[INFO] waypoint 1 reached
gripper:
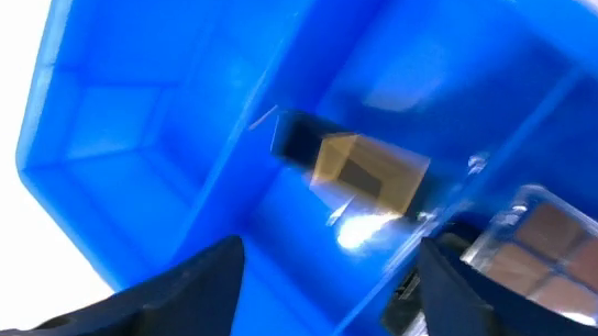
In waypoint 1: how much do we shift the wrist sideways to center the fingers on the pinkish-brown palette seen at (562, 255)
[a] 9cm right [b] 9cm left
[a]

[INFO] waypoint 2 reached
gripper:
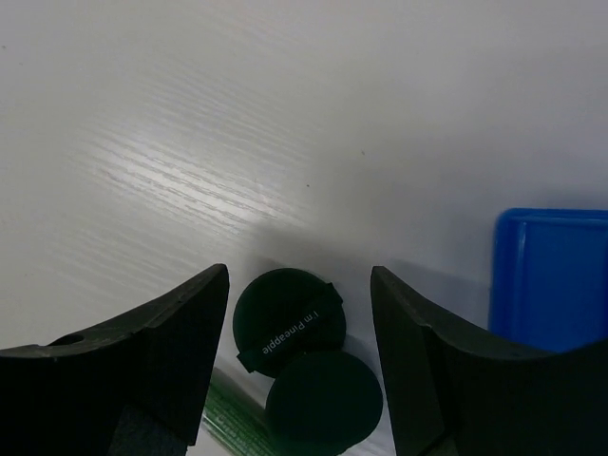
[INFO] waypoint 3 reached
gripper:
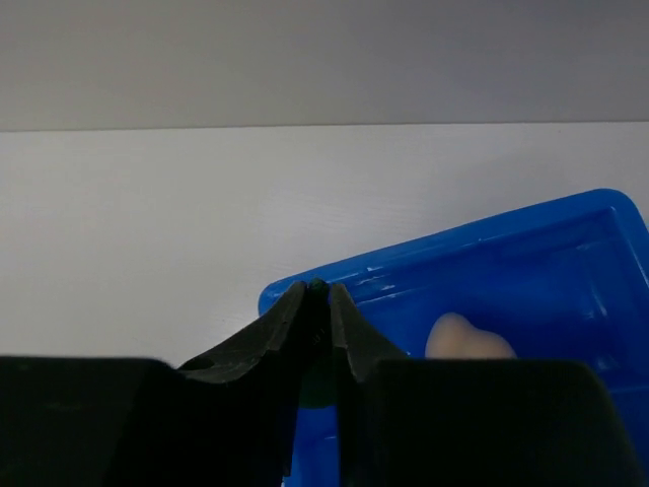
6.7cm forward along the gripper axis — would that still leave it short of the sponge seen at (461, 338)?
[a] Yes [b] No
[b]

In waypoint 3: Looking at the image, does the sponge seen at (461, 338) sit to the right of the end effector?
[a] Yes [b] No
[a]

